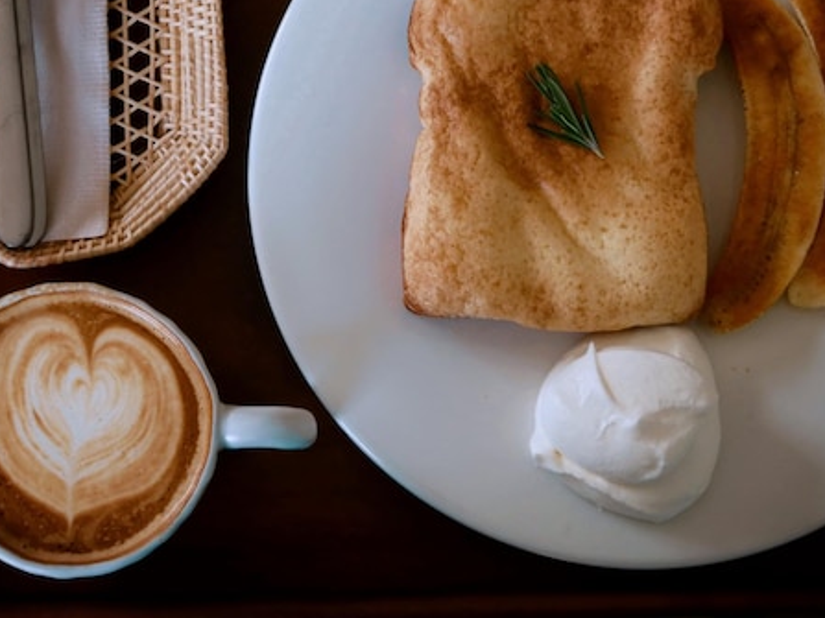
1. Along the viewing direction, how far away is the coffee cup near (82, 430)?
About 48.6 centimetres
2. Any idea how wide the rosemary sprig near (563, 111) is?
About 1.8 centimetres
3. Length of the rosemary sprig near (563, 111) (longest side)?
About 3.7 centimetres
